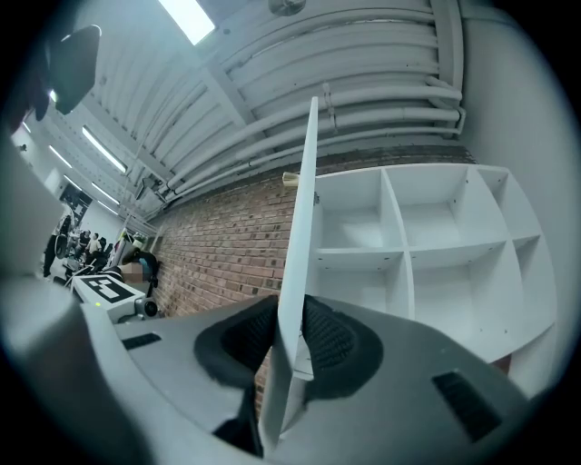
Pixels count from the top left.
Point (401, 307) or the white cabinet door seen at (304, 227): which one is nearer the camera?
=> white cabinet door seen at (304, 227)
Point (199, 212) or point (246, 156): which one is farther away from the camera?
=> point (199, 212)
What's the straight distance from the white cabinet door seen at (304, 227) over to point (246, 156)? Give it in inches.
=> 50
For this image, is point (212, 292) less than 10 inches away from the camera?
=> Nope.
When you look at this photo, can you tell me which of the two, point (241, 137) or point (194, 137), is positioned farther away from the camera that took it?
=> point (194, 137)
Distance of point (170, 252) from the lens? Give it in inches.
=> 55
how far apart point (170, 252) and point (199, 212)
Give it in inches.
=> 25
